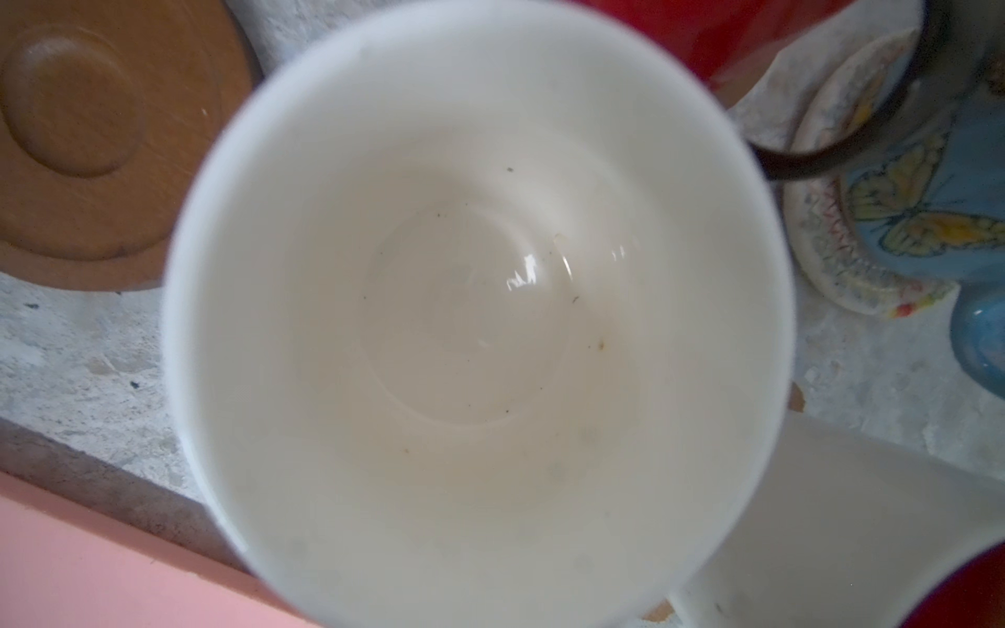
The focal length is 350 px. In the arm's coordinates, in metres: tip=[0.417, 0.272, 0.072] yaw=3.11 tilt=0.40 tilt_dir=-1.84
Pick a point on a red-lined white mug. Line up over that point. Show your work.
Red-lined white mug: pixel (815, 517)
Where the gripper would land: (467, 457)
Error right in the picture ≈ 0.079 m
Error up in the picture ≈ 0.010 m, ignoring height (the point only appears below the landing spot because of the viewpoint)
Picture right, in the arm's axes = (cos(yaw), sin(yaw)) = (cos(3.11), sin(3.11)) = (-1.000, 0.032)
Picture up, in the arm's axes = (-sin(yaw), cos(yaw)) = (-0.032, -1.000)
Move = error right × picture right + error up × picture up = 0.079 × (-1.000, 0.032) + 0.010 × (-0.032, -1.000) = (-0.079, -0.007) m
New position = tip + move = (0.417, 0.272) + (-0.079, -0.007) = (0.338, 0.265) m
Distance to move = √((-0.079)² + (-0.007)²) = 0.079 m
Lined up before the move (within 0.02 m)? 0.079 ≥ 0.02, so no
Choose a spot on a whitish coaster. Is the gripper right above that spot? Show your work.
Whitish coaster: pixel (821, 255)
Where the gripper would land: (467, 457)
Error right in the picture ≈ 0.143 m
Error up in the picture ≈ 0.078 m
Picture right, in the arm's axes = (cos(yaw), sin(yaw)) = (cos(3.11), sin(3.11)) = (-1.000, 0.032)
Picture up, in the arm's axes = (-sin(yaw), cos(yaw)) = (-0.032, -1.000)
Move = error right × picture right + error up × picture up = 0.143 × (-1.000, 0.032) + 0.078 × (-0.032, -1.000) = (-0.145, -0.073) m
New position = tip + move = (0.417, 0.272) + (-0.145, -0.073) = (0.272, 0.199) m
Distance to move = √((-0.145)² + (-0.073)²) = 0.162 m
Lined up (within 0.02 m)? 0.162 ≥ 0.02, so no
